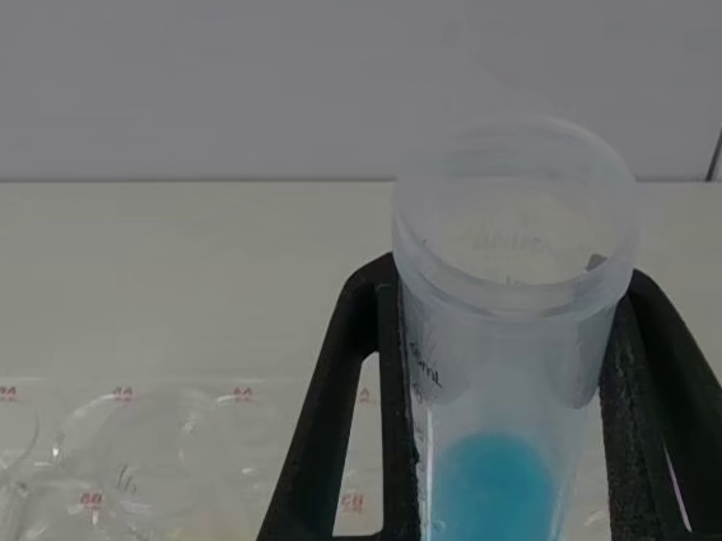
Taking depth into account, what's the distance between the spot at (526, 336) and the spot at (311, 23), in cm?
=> 29.7
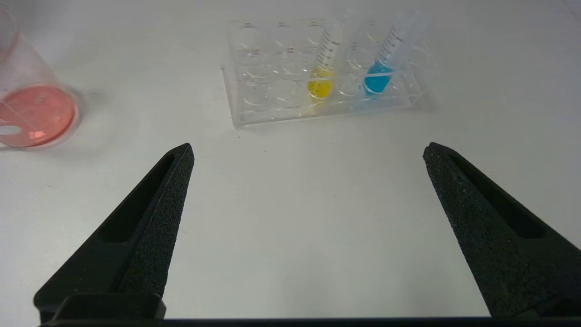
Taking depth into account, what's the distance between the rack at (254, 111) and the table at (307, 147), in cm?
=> 7.6
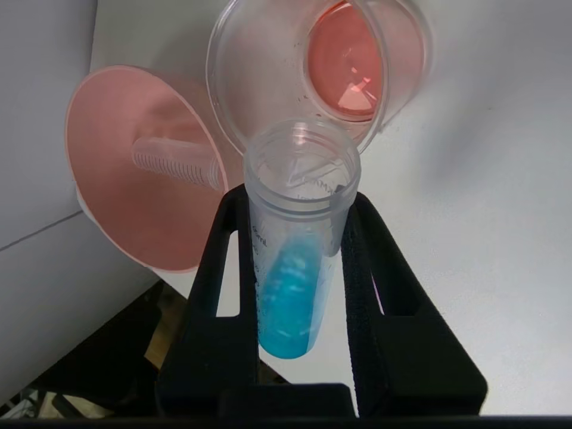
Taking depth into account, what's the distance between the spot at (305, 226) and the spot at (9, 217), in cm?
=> 37.7
